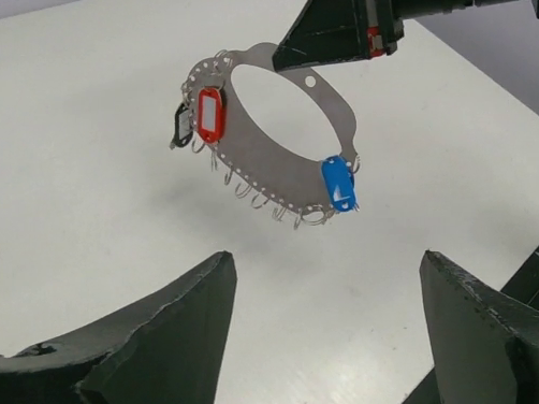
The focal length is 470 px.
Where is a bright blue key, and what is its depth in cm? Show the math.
Position in the image: (337, 175)
Opposite edges: (332, 157), (348, 211)
Size in the image = √((348 − 332)² + (211 − 157)²) = 56 px
Real size ≈ 4.6 cm
Depth = focal length × real size ÷ size in the image = 470 × 4.6 ÷ 56 = 38.6 cm
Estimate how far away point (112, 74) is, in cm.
61.0
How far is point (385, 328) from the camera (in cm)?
49.2
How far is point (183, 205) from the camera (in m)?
0.52
